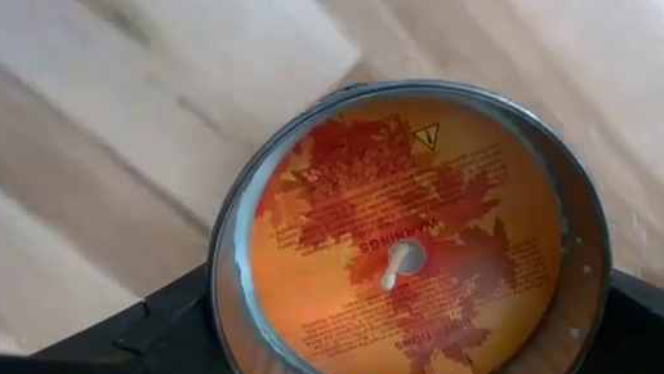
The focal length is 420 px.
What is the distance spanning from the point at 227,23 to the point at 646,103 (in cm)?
15.2

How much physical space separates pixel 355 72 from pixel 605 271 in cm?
10.0

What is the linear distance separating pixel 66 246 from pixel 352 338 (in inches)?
5.07

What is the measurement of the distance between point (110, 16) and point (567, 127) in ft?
0.536

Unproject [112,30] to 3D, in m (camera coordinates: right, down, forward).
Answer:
(-0.073, -0.052, 0.145)

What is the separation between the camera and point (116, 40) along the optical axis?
0.146 m

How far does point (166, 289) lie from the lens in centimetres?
8.1

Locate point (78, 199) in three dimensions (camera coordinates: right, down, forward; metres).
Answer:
(-0.093, 0.005, 0.161)

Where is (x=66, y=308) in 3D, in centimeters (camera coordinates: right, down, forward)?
(-10.5, 4.9, 17.4)

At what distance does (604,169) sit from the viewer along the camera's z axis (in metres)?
0.150

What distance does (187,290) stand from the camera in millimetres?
80

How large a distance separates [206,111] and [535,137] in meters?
0.112

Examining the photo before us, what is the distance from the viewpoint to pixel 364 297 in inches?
3.59

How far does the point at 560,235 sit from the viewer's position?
0.083 metres

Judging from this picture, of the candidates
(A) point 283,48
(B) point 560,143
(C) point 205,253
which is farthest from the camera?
(C) point 205,253

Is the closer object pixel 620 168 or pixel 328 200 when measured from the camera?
pixel 328 200

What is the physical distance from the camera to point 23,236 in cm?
16.6

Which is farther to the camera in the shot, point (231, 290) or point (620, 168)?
point (620, 168)

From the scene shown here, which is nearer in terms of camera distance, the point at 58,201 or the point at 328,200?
the point at 328,200

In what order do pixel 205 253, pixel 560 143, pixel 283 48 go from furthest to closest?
1. pixel 205 253
2. pixel 283 48
3. pixel 560 143

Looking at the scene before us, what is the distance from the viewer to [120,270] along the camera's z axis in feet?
0.553

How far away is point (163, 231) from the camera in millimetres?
163

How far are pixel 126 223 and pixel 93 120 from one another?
0.128ft
